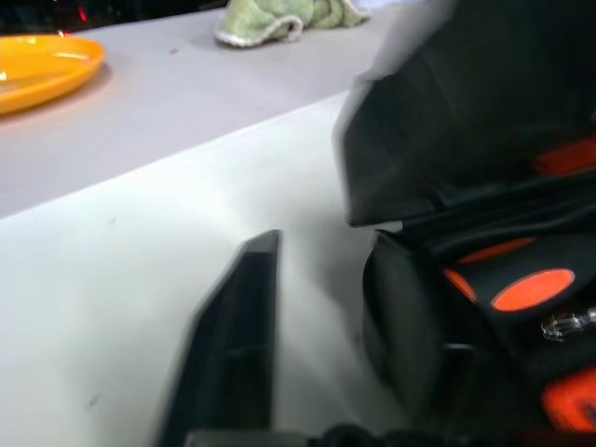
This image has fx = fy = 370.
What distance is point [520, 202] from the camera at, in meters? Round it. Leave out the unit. 0.09
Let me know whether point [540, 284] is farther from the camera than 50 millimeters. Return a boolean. True
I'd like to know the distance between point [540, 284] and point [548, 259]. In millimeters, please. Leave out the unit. 7
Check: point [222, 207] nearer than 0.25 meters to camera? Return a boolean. True
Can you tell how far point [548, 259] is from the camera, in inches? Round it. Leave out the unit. 4
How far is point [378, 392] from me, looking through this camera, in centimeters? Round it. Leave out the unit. 9
